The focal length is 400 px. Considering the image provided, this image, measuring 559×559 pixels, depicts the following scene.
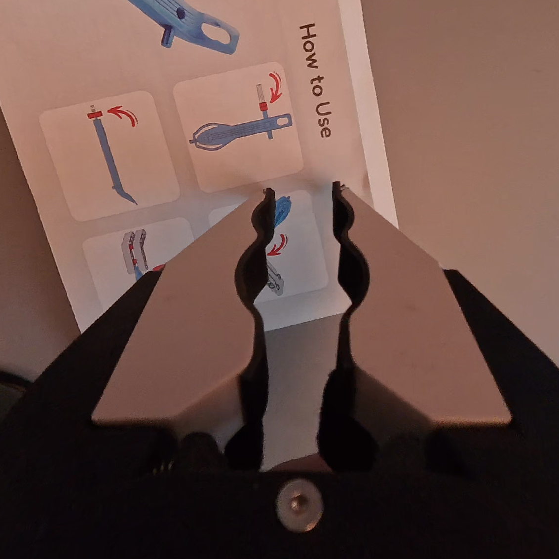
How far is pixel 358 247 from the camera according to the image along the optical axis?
0.10m

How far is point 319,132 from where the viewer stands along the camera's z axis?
14.8 centimetres

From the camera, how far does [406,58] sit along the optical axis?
140 millimetres

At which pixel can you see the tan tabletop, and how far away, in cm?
(548, 13), 13.5 cm

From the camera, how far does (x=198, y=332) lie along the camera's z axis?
0.264 feet

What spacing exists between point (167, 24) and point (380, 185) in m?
0.10

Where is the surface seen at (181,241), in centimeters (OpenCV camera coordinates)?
(-3.8, -1.7, 16.1)

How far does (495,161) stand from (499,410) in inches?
4.92

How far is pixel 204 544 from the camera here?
51 millimetres

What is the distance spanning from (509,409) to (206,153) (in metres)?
0.13

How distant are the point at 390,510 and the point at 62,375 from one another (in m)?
0.06

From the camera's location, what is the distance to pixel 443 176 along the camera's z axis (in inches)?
6.12

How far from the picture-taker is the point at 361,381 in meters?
0.07

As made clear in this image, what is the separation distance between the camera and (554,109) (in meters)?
0.15

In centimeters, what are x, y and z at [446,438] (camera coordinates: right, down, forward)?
(2.6, 2.4, 6.4)
